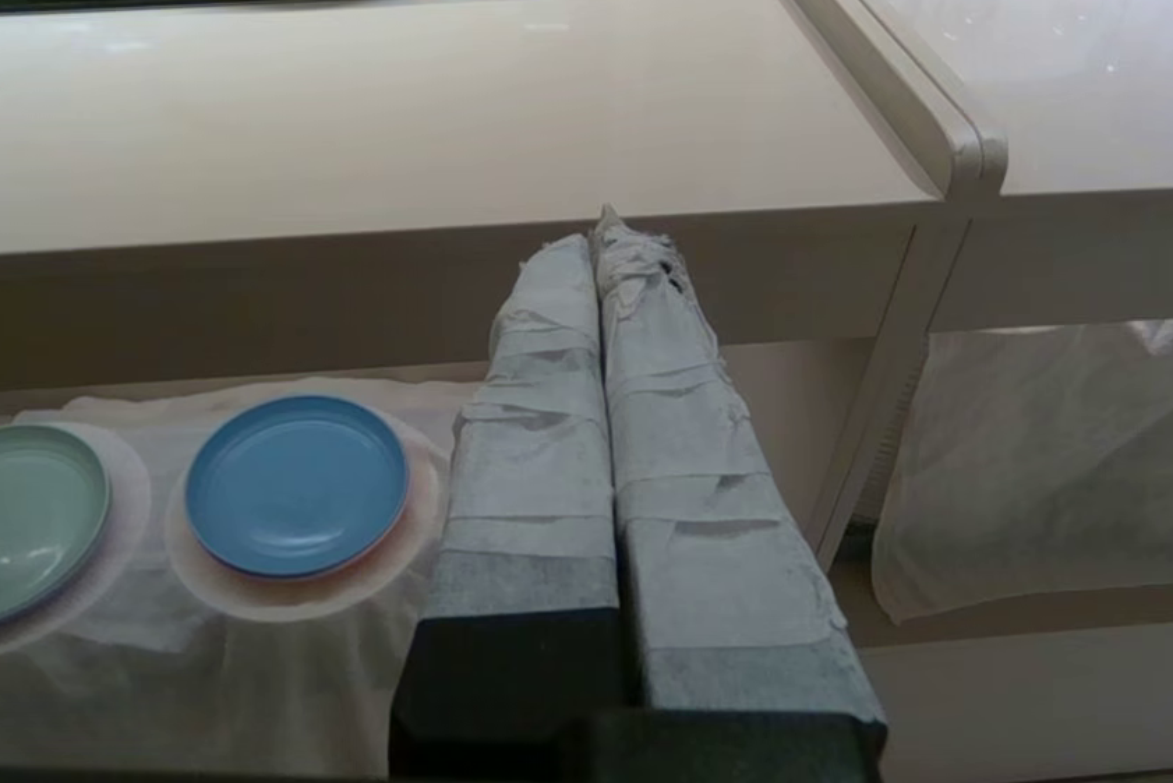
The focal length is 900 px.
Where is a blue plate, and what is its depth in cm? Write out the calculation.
Pixel: (297, 472)
Opposite edges: (186, 487), (406, 487)
Span in the image = 406 − 186 = 220 px
True span ≈ 19.3 cm
Distance from the camera = focal length × true span / span in the image = 900 × 19.3 / 220 = 79.0 cm
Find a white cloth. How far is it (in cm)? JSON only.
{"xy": [1159, 451], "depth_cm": 76.4}
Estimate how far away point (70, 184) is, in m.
0.449
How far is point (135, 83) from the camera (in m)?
0.529
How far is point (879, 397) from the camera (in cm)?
54.7
